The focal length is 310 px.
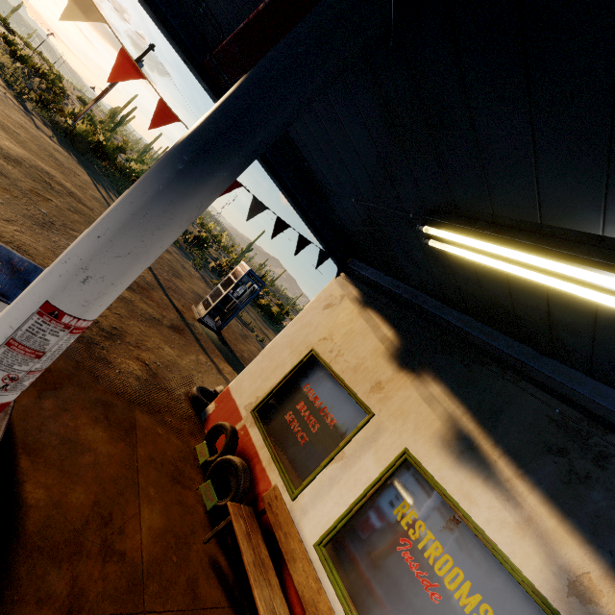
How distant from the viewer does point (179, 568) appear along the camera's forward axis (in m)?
3.23

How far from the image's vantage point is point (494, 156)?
73.7 inches

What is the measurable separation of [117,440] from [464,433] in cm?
423

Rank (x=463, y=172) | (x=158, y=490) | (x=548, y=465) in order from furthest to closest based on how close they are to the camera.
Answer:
1. (x=158, y=490)
2. (x=548, y=465)
3. (x=463, y=172)

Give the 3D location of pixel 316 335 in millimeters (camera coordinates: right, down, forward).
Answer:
(166, 516, 5598)

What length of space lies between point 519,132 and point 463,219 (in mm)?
869

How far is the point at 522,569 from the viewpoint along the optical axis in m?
2.62

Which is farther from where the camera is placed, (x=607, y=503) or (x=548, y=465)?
(x=548, y=465)

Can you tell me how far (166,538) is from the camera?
11.1 feet

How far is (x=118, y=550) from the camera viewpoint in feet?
9.55

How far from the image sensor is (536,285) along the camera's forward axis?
8.23 feet

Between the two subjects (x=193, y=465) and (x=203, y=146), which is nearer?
(x=203, y=146)

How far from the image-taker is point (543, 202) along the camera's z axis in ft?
6.12

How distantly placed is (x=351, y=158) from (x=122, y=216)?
251cm

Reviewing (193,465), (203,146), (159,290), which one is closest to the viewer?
(203,146)

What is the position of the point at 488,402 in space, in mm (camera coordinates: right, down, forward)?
(2049, 1071, 3479)

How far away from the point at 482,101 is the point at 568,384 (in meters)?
2.80

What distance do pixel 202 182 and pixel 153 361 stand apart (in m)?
5.82

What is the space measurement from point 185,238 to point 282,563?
83.1 ft

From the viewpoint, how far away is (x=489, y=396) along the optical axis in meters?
3.51

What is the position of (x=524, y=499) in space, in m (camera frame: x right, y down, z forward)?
(2.02, 1.79, 2.87)

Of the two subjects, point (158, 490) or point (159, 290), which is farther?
point (159, 290)

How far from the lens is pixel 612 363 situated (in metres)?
2.54
